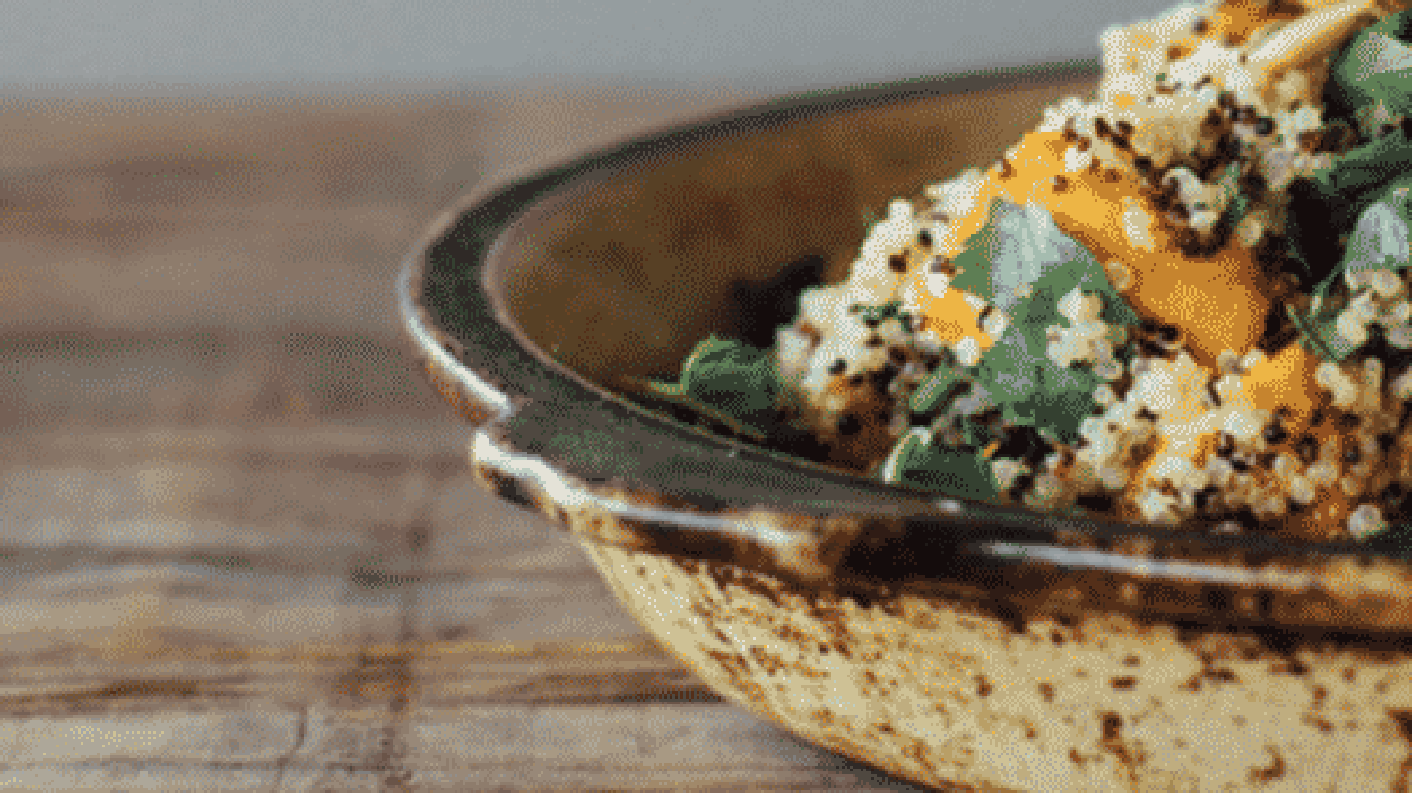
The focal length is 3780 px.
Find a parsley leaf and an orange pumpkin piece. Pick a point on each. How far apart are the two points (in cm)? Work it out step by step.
Parsley leaf: pixel (1031, 310), depth: about 39.4 cm
Orange pumpkin piece: pixel (1101, 229), depth: about 38.9 cm
Gap across the image: about 1.2 cm
Depth gap = 39.4 - 38.9 = 0.5 cm
Distance = sqrt(gap across the image^2 + depth gap^2) = sqrt(1.2^2 + 0.5^2) = 1.3 cm
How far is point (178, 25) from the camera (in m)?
0.871
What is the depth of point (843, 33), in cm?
87.6
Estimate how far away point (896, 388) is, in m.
0.414
